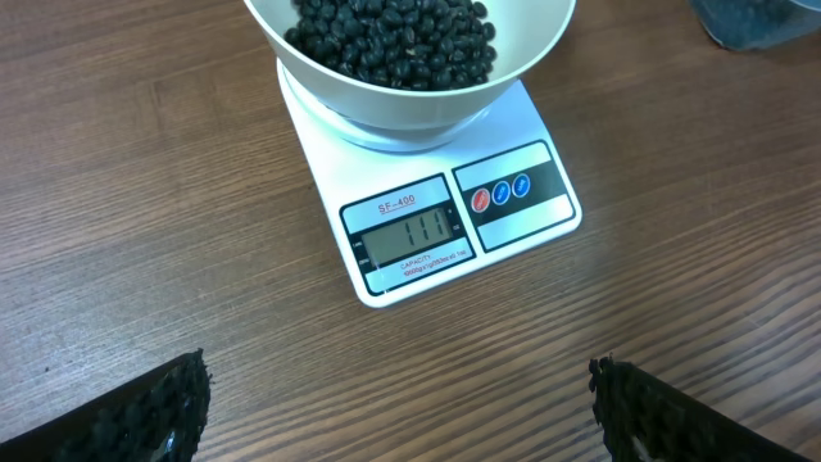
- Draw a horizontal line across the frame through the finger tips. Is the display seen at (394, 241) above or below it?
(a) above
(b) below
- (a) above
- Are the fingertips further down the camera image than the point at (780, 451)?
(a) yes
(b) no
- (b) no
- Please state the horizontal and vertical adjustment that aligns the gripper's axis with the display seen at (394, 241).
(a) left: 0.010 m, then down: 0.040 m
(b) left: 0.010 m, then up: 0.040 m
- (a) left: 0.010 m, then down: 0.040 m
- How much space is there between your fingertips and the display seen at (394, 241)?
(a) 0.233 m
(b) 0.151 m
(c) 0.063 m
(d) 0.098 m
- (b) 0.151 m
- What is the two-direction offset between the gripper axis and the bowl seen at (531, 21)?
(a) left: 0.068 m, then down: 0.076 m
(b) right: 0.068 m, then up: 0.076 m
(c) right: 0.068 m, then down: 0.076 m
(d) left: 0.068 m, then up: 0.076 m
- (b) right: 0.068 m, then up: 0.076 m
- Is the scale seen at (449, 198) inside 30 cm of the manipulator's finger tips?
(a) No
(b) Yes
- (b) Yes
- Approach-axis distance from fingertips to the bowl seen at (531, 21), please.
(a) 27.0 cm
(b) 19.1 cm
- (b) 19.1 cm
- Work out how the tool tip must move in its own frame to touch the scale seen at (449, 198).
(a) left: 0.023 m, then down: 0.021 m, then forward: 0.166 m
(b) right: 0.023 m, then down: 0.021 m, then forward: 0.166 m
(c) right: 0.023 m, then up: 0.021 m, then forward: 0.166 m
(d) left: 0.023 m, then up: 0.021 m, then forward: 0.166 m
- (b) right: 0.023 m, then down: 0.021 m, then forward: 0.166 m
